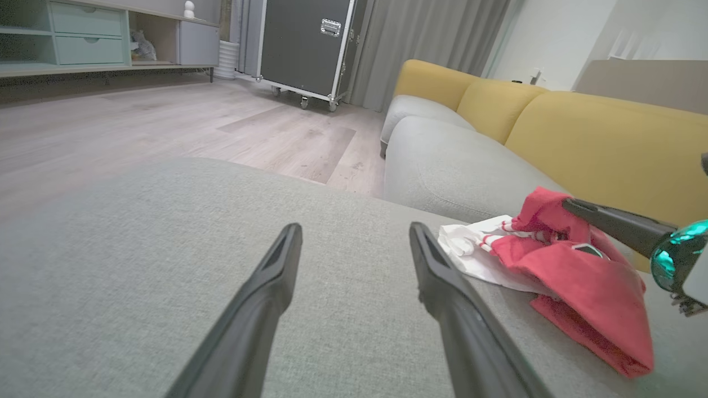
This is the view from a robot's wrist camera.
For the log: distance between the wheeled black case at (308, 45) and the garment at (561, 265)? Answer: Roughly 8.2 ft.
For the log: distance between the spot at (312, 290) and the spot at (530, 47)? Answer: Roughly 9.1 ft.
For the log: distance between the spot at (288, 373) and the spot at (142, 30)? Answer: Roughly 9.0 ft.
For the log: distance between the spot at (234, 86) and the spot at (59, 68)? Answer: Roughly 4.7 ft.
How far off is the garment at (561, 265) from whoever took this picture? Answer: Roughly 0.7 ft.
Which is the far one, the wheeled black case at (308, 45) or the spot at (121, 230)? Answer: The wheeled black case at (308, 45).
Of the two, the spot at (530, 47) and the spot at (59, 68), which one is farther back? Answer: The spot at (530, 47).
